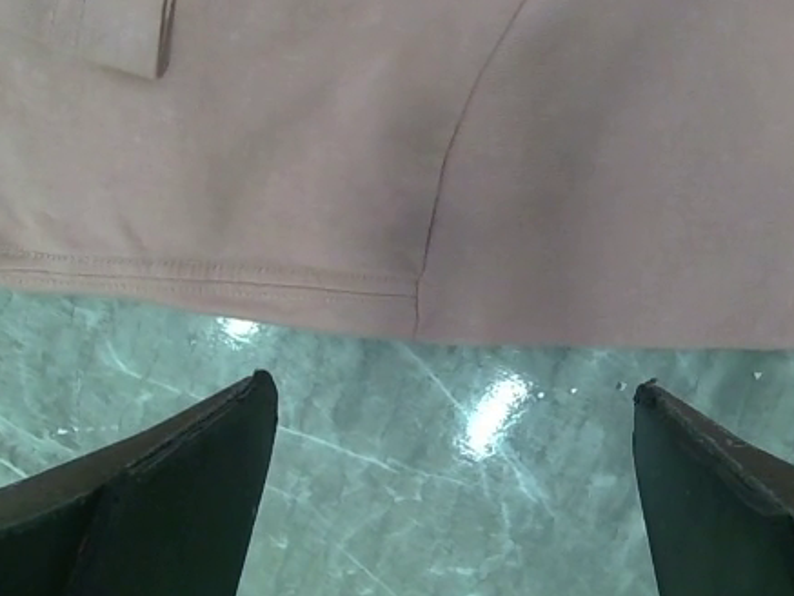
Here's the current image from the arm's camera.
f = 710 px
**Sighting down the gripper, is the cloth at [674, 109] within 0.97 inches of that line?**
No.

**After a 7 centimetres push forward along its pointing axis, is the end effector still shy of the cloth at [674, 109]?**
Yes.

